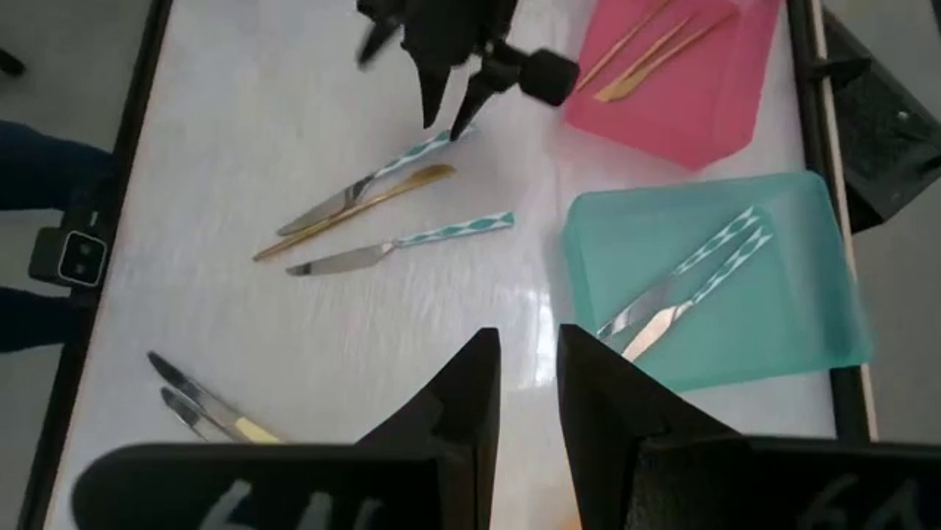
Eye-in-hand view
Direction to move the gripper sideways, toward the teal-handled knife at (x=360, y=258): left.
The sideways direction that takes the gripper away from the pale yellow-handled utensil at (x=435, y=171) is right.
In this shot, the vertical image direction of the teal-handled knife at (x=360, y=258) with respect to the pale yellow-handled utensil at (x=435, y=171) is down.
